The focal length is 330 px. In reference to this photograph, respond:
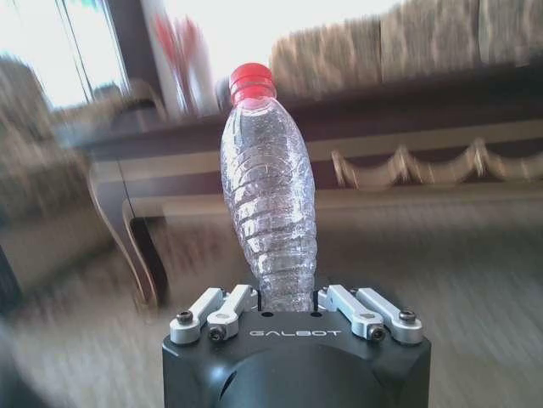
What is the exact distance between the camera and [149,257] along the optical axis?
862 millimetres

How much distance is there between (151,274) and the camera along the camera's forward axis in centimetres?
88.6

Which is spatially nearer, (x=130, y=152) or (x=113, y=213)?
(x=130, y=152)

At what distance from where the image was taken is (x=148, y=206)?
765mm

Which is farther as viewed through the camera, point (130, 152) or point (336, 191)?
point (130, 152)

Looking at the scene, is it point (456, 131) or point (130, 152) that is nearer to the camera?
point (456, 131)

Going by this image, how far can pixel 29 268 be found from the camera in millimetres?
1060

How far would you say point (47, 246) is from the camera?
1106 mm

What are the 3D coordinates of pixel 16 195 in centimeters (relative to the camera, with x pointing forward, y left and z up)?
(96.2, 73.7, 3.2)

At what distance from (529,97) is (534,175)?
0.114m

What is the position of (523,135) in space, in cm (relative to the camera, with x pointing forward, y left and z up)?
(48.6, -37.8, 10.4)

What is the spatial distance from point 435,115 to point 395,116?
59mm

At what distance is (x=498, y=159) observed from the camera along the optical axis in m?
0.509

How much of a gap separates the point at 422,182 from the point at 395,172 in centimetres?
4.7

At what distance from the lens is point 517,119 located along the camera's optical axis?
0.483 metres

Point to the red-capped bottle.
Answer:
[266, 220]

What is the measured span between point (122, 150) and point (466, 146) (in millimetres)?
658

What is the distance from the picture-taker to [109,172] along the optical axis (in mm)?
759
